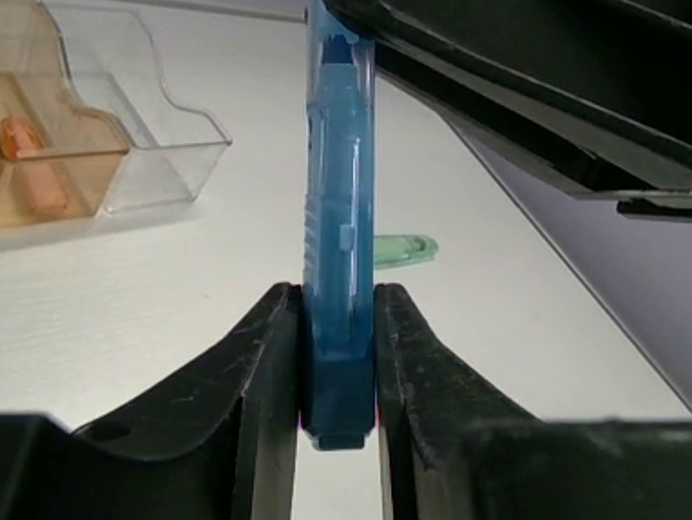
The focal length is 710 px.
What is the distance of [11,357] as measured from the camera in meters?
0.390

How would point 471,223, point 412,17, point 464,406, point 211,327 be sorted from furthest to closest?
1. point 471,223
2. point 211,327
3. point 412,17
4. point 464,406

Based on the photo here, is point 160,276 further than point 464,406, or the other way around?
point 160,276

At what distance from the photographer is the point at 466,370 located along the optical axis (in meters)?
0.094

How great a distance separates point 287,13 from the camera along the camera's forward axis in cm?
85.5

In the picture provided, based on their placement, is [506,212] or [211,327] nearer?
[211,327]

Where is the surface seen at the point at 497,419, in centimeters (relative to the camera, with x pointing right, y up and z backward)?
(1.6, -1.7, -7.6)

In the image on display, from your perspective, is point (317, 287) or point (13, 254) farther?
point (13, 254)

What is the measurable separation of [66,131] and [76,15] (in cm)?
11.8

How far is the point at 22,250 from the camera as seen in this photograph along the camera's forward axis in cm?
43.7

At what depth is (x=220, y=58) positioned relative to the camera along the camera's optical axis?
2.296 feet

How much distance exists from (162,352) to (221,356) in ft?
1.157

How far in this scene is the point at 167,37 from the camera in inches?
26.81

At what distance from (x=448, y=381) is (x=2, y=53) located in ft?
1.731

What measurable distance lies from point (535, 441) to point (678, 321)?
0.802 metres

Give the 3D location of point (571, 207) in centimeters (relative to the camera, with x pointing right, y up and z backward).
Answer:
(26.5, 6.2, -82.4)

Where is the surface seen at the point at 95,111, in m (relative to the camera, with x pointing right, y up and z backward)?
(-0.166, 0.099, -0.468)

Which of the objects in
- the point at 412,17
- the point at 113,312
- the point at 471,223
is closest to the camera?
the point at 412,17

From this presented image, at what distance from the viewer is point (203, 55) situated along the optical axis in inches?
27.23

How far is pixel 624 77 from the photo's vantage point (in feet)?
0.417

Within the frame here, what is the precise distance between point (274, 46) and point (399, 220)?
0.260 m

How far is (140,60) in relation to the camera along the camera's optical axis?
1.859 ft

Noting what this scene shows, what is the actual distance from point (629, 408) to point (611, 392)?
2.1 cm
